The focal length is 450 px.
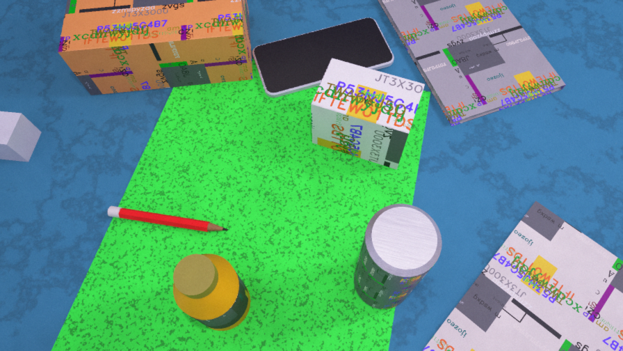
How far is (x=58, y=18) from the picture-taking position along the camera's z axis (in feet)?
1.94

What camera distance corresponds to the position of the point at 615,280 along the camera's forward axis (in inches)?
16.89

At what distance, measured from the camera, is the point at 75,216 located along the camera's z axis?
18.51 inches

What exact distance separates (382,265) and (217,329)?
18.1 cm

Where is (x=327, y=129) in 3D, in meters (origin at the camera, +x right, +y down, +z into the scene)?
(0.017, -0.047, 0.464)

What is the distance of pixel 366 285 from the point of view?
0.37 meters

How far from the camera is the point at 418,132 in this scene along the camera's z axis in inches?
19.85

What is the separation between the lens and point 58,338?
416 millimetres

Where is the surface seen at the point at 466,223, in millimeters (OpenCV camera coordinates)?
(157, 49, 458)

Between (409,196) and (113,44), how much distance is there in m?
0.34

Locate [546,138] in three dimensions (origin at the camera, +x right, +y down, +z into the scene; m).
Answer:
(0.258, -0.041, 0.500)

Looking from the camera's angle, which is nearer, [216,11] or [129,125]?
[216,11]

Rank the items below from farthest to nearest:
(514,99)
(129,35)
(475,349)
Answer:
1. (514,99)
2. (129,35)
3. (475,349)

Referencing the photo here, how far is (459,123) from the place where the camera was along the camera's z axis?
50.9 centimetres

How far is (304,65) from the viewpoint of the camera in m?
0.54

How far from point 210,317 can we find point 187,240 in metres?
0.12

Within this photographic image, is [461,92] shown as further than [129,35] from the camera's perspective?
Yes

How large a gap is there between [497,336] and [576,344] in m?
0.07

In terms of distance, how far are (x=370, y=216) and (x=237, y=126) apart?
0.18 metres

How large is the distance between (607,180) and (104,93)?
1.857ft

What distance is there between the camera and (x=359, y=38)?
1.819ft

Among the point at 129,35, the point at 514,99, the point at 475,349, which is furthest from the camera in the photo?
the point at 514,99

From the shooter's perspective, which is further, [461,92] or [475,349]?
[461,92]
